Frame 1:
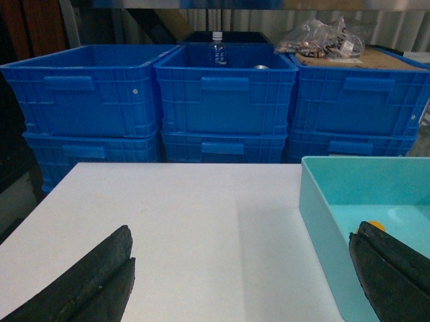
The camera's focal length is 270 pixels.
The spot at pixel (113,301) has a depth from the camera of 8.7 cm.
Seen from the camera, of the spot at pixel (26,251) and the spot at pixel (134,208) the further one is the spot at pixel (134,208).
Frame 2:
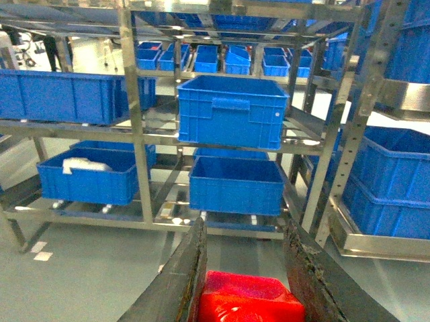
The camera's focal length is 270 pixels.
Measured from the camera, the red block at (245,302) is 7.6 cm away.
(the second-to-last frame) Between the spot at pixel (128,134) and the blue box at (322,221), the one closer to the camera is the blue box at (322,221).
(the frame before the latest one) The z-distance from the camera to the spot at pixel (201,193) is 54.0 cm.
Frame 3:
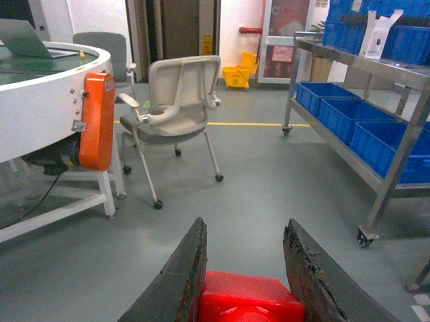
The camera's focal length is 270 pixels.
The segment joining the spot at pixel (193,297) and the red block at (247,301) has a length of 1.6 cm.
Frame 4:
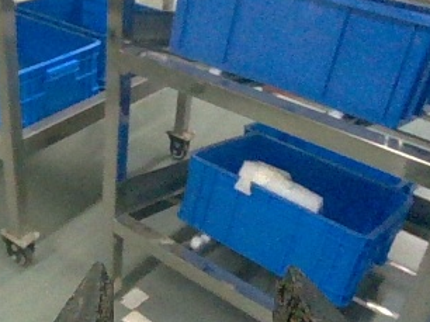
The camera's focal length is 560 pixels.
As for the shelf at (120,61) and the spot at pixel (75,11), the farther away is the spot at pixel (75,11).
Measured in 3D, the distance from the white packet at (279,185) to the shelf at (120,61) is 41.0 cm.
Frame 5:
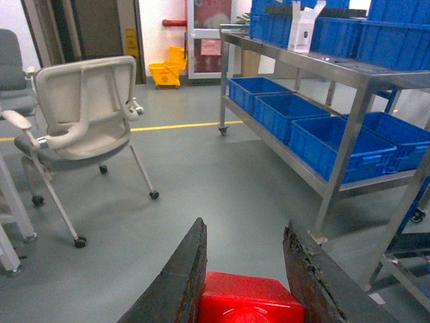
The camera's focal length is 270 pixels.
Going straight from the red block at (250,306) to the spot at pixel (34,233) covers 169.0 cm.
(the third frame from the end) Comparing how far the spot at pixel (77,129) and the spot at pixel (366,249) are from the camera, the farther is the spot at pixel (366,249).
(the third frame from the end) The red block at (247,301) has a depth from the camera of 7.8 cm.
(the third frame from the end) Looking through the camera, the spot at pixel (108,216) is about 159.8 cm away.
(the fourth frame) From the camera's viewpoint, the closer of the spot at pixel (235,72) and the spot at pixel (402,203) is the spot at pixel (235,72).
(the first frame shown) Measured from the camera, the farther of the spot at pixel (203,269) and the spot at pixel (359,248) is the spot at pixel (203,269).
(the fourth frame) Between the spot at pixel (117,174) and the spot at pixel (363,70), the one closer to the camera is the spot at pixel (363,70).
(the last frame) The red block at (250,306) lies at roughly 7.6 cm from the camera.
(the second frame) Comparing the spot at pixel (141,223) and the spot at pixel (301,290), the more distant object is the spot at pixel (141,223).
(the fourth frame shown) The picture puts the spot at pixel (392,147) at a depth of 87.0 cm.
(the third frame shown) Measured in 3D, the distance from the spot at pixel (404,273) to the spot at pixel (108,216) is 160.7 cm.
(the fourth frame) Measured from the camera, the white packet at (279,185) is 118.9 cm away.
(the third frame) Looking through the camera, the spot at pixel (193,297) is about 7.4 cm away.
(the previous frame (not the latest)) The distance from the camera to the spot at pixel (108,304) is 8.8 cm.
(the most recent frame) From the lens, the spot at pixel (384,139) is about 135.3 cm away.
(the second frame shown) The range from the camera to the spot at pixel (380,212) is 97.0 cm.
